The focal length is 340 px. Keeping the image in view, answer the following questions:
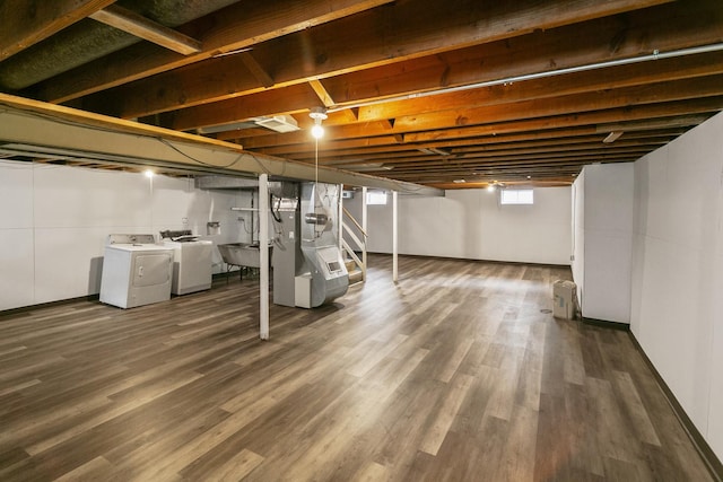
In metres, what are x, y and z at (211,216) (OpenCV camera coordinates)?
(-3.27, -0.54, 7.52)

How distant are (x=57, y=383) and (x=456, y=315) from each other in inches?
176

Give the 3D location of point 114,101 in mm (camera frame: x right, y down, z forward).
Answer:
(-1770, -1004, 2469)

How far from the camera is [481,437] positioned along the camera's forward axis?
7.42 feet

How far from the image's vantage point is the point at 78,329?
168 inches

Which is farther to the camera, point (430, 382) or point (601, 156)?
point (601, 156)

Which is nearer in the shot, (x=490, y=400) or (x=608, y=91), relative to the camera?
(x=608, y=91)

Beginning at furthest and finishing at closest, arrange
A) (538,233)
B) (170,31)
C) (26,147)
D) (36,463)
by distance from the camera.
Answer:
(538,233), (26,147), (36,463), (170,31)

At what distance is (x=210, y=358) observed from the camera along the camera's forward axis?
3.46 meters

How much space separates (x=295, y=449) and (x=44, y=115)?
2651mm

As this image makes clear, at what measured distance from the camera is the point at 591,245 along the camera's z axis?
448 cm

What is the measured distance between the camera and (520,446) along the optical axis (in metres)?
2.17

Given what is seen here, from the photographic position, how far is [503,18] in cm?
127

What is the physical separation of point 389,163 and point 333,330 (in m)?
2.42

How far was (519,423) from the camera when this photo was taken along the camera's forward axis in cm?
241

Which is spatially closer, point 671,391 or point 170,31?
point 170,31

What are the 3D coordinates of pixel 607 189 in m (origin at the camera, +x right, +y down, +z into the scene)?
(3.15, -0.67, 4.42)

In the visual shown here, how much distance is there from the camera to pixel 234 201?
8.00m

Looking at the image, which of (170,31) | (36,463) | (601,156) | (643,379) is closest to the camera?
(170,31)

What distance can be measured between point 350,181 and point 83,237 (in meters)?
4.36

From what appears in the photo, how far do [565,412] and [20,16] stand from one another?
3.78 metres

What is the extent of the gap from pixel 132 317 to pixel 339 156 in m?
3.60

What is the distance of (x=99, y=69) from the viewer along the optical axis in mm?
1866
